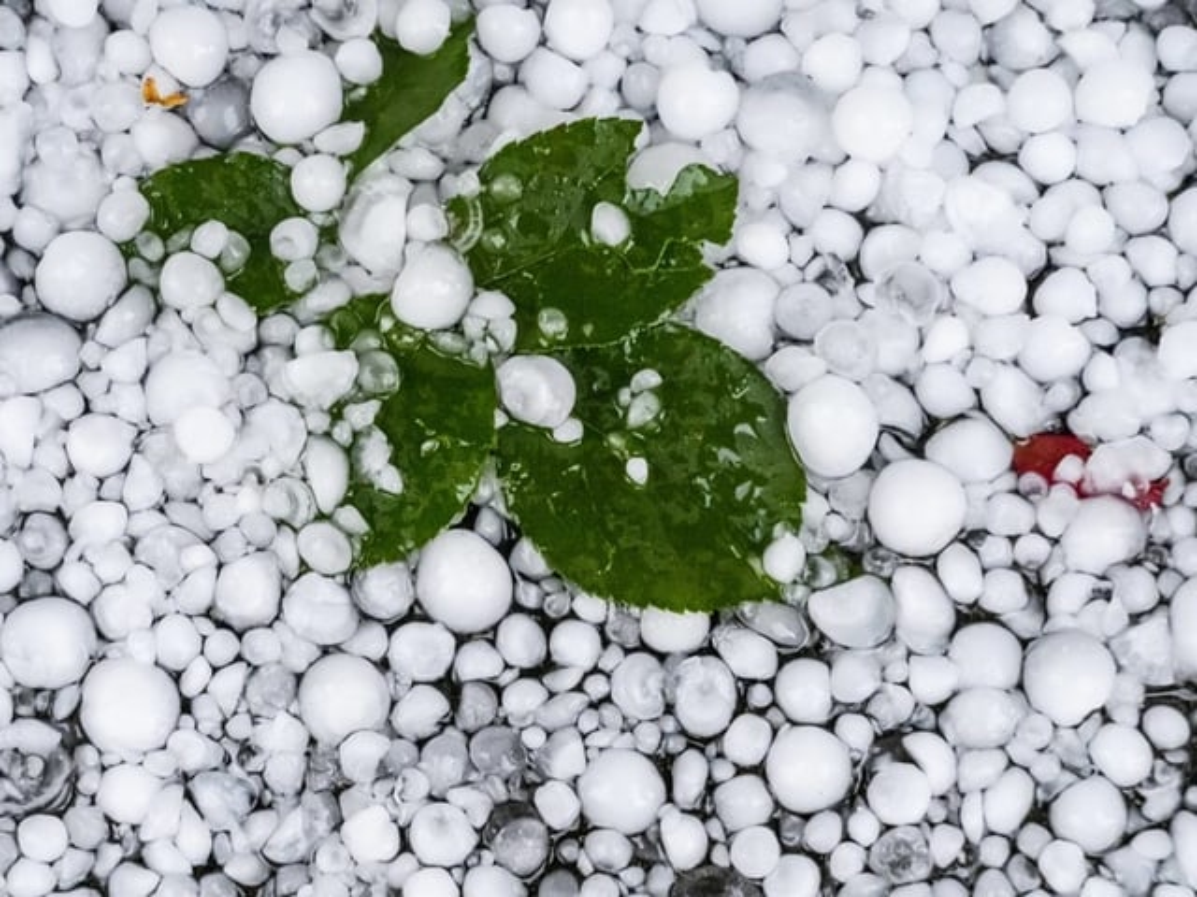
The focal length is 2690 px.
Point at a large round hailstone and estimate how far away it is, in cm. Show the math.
Position in the image: (462, 582)
Opposite edges: (436, 537), (489, 628)
Size in the image = √((489 − 436)² + (628 − 537)²) = 105 px
Physical size ≈ 1.7 cm
Depth = focal length × physical size ÷ size in the image = 2690 × 1.7 ÷ 105 = 43.6 cm
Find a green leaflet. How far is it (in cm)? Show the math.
Position in the image: (681, 488)
Opposite edges: (509, 499), (793, 458)
Size in the image = √((793 − 509)² + (499 − 458)²) = 287 px
Physical size ≈ 4.6 cm
Depth = focal length × physical size ÷ size in the image = 2690 × 4.6 ÷ 287 = 43.1 cm
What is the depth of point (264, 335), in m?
0.44
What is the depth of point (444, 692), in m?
0.44
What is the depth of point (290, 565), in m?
0.44
